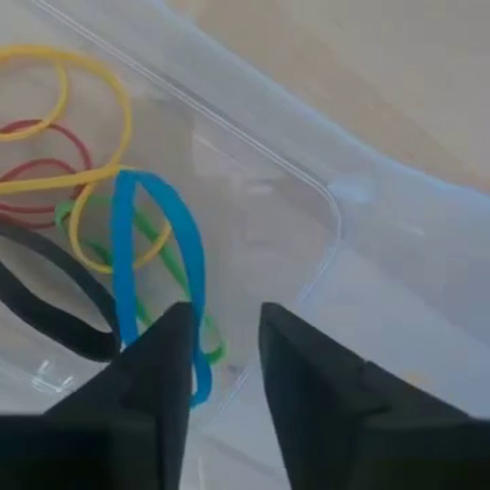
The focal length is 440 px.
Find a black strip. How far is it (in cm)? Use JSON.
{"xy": [95, 345], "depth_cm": 14.2}
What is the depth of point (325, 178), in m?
0.154
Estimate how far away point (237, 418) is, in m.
0.181
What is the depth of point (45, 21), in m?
0.134
